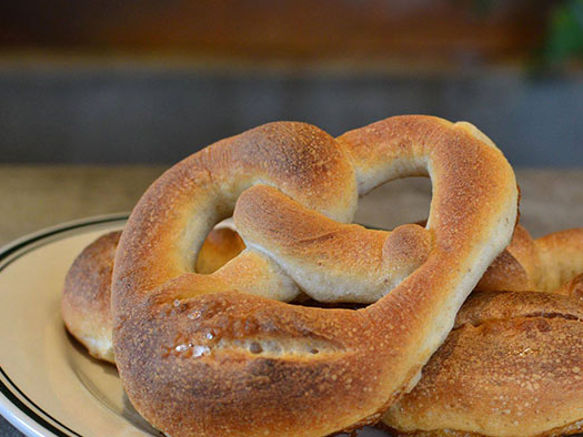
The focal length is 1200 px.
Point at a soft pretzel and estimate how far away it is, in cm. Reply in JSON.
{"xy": [294, 250], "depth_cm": 43.3}
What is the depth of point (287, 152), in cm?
46.3
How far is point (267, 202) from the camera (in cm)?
44.6
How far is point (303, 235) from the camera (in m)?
0.436
